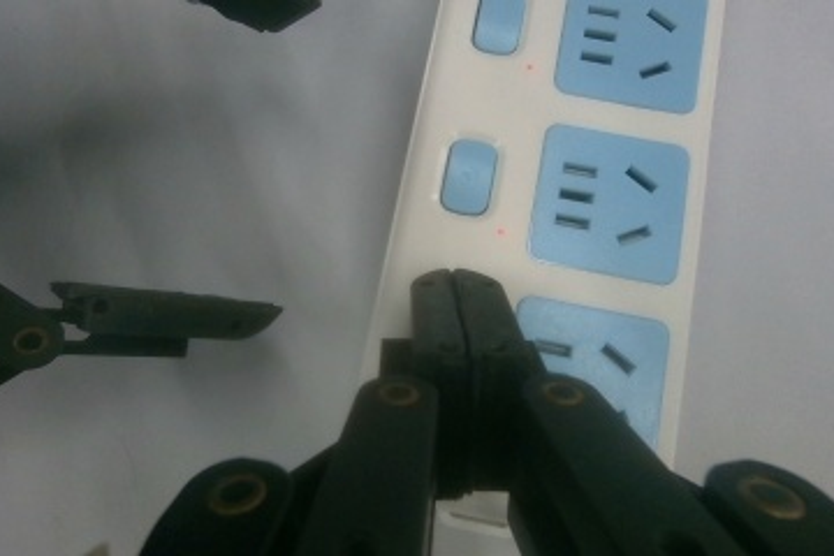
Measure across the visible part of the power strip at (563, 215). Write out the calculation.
Actual size ≈ 7.0 cm
Edge pixels: (400, 195), (699, 232)
Size in the image = sqrt((699 - 400)^2 + (232 - 195)^2) = 301 px
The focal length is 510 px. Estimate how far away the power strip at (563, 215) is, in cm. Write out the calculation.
Distance = focal length * actual size / size in the image = 510 * 7.0 / 301 = 11.9 cm
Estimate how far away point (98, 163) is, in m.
0.152
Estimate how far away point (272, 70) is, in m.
0.156
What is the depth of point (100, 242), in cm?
14.8
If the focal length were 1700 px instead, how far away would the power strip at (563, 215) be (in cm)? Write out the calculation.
Distance = focal length * actual size / size in the image = 1700 * 7.0 / 301 = 39.5 cm
